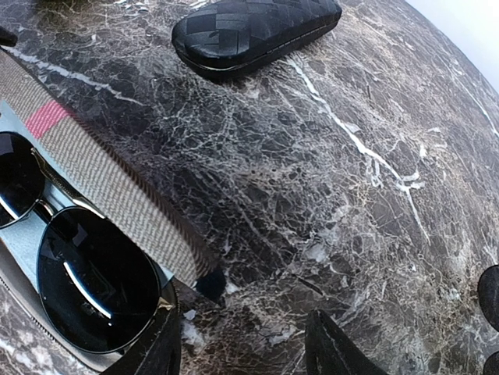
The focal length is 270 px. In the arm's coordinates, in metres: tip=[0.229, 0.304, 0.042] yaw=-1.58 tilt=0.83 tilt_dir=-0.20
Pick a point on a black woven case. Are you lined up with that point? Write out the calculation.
Black woven case: pixel (229, 38)
Where the gripper would land if it went straight down: (229, 315)
Gap right in the picture ≈ -0.008 m
Gap up in the picture ≈ 0.151 m
Picture right, in the arm's axes = (cos(yaw), sin(yaw)) = (cos(-1.58), sin(-1.58)) = (-0.009, -1.000)
Picture up, in the arm's axes = (-sin(yaw), cos(yaw)) = (1.000, -0.009)
Move = gap right · picture right + gap up · picture up = -0.008 · (-0.009, -1.000) + 0.151 · (1.000, -0.009) = (0.151, 0.007) m
Goal = tip + move = (0.229, 0.304) + (0.151, 0.007) = (0.380, 0.311) m
Distance to move = √(0.151² + 0.007²) = 0.151 m
Lined up (within 0.02 m)? 0.151 ≥ 0.02, so no
